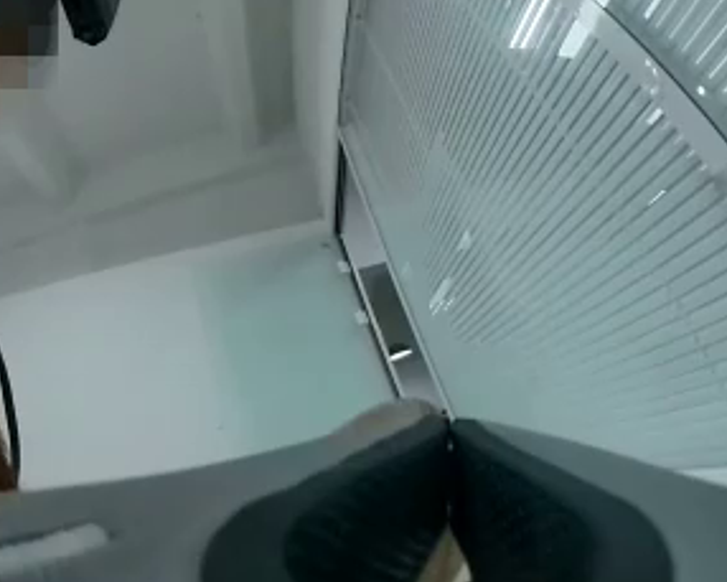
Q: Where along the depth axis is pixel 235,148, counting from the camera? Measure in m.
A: Pixel 235,148 sits about 3.07 m away.
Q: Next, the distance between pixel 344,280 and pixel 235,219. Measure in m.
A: Roughly 0.99 m.
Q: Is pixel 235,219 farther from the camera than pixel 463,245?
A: yes
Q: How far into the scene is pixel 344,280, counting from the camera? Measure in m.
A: The camera is 2.58 m from pixel 344,280.
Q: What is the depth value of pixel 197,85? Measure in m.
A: The camera is 2.51 m from pixel 197,85.
